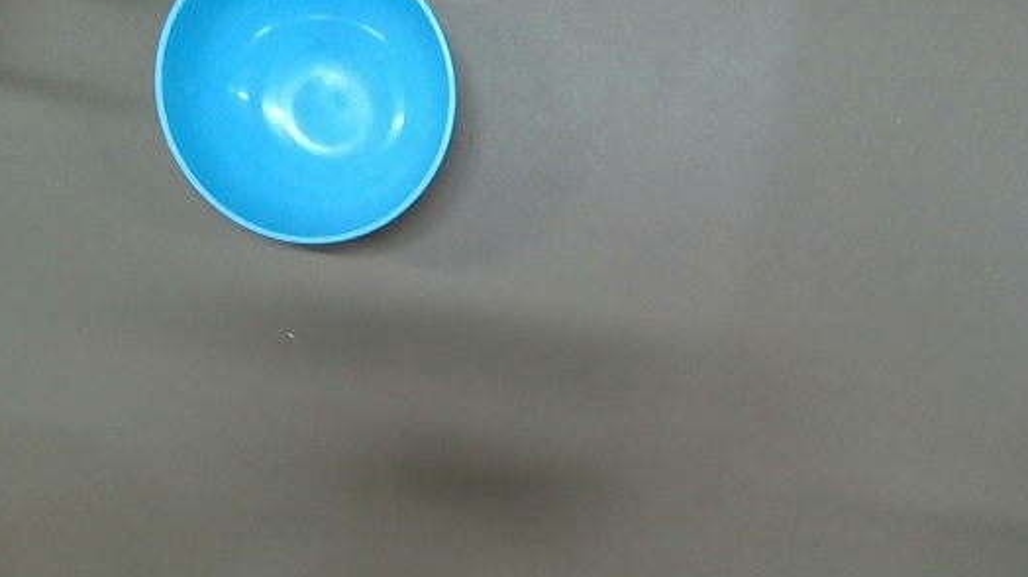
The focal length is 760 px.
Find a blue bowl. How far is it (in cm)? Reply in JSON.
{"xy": [307, 87], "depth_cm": 37.5}
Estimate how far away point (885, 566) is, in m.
0.449
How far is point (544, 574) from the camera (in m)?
0.445
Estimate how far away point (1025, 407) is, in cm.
43.1
